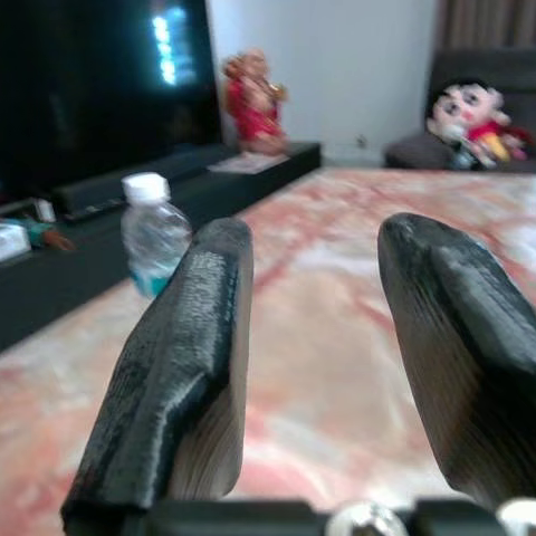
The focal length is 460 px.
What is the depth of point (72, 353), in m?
0.39
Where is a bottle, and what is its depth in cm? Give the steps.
Location: (154, 235)
Edges: (123, 241), (190, 225)
Apparent size = sqrt((190 - 123)^2 + (241 - 225)^2) = 69 px
Actual size: about 5.6 cm
Depth = focal length * actual size / apparent size = 460 * 5.6 / 69 = 37.3 cm
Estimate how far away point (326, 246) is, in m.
0.56
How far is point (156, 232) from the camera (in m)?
0.37
